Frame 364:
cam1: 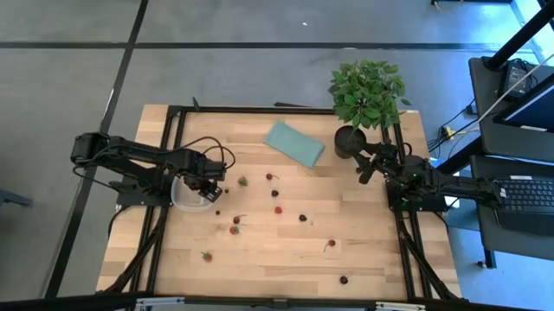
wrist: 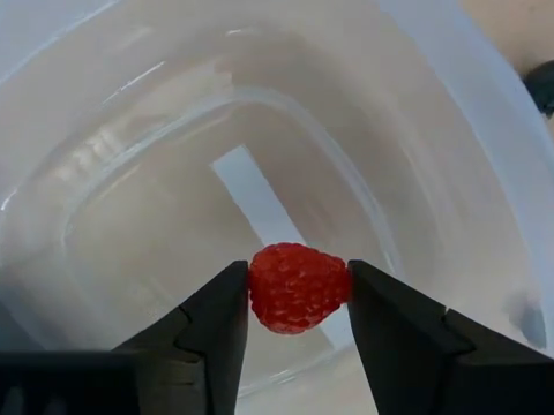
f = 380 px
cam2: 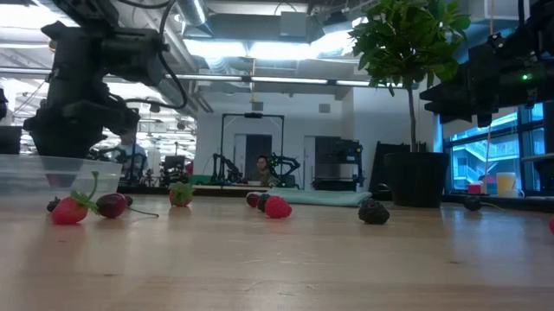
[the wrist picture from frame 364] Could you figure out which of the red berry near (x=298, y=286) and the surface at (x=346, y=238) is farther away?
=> the surface at (x=346, y=238)
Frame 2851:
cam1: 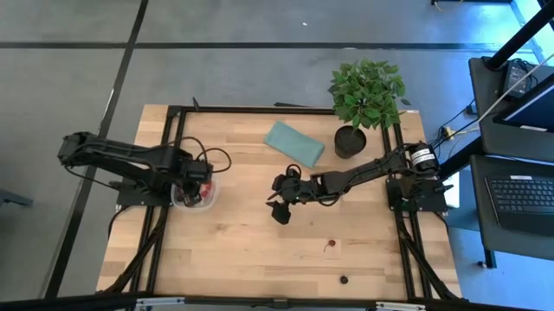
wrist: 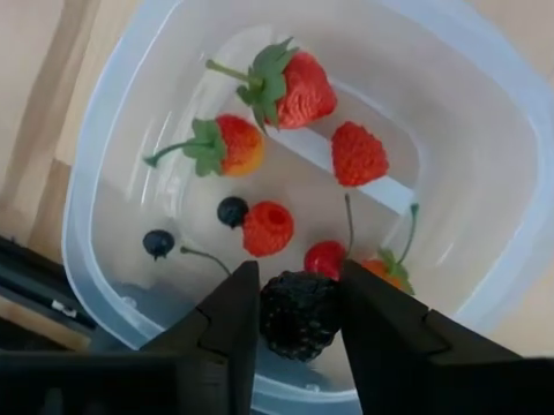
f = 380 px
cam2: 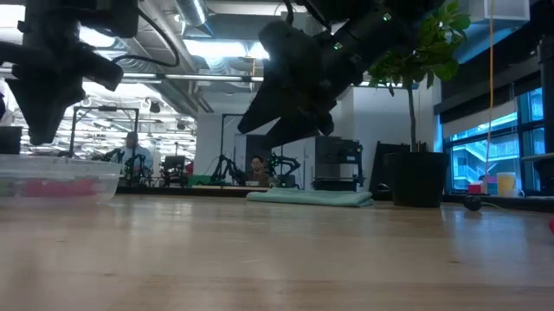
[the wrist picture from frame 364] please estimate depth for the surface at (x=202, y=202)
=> 12.6 cm
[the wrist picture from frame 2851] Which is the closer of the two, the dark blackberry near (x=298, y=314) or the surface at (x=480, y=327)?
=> the dark blackberry near (x=298, y=314)
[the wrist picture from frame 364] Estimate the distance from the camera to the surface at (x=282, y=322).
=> 9.7 cm
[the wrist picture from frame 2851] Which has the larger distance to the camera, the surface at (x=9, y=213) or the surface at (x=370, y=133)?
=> the surface at (x=9, y=213)
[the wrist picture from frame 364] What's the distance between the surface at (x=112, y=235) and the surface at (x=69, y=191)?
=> 2.1 cm
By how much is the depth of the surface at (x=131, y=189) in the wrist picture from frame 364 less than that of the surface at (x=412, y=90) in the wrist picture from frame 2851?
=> 5.3 cm
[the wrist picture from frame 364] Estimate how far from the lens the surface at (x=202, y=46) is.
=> 11.3 cm
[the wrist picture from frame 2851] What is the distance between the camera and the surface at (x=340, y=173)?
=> 16.6 cm
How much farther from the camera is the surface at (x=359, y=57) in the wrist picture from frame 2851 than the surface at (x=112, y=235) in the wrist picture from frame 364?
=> 4.3 cm
